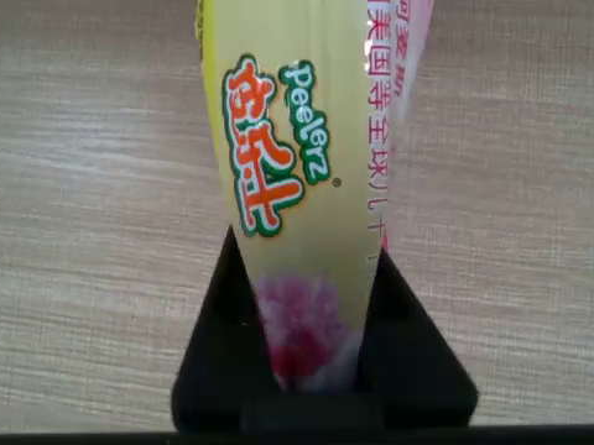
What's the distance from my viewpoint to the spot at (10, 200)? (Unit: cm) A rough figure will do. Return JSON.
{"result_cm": 23}
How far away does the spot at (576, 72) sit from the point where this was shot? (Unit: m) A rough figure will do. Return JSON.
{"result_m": 0.24}
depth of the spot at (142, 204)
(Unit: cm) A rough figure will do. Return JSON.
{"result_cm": 23}
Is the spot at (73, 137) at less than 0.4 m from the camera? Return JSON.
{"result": true}
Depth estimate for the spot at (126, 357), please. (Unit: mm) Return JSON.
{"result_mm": 226}
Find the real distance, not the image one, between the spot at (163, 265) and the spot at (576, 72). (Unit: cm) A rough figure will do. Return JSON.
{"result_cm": 26}
